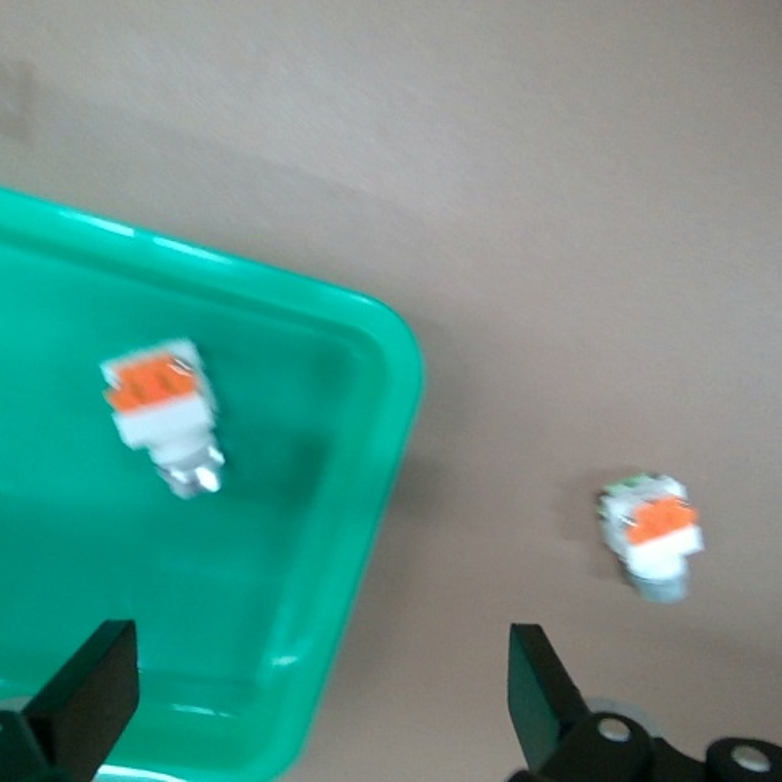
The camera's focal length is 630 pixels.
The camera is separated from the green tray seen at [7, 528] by 0.29 meters.
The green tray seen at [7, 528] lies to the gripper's left.
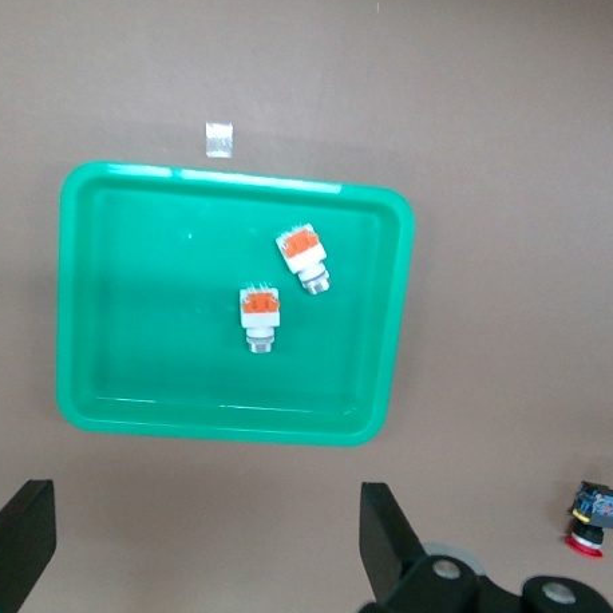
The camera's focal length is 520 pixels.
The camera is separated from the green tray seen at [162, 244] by 0.51 meters.
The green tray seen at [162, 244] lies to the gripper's left.
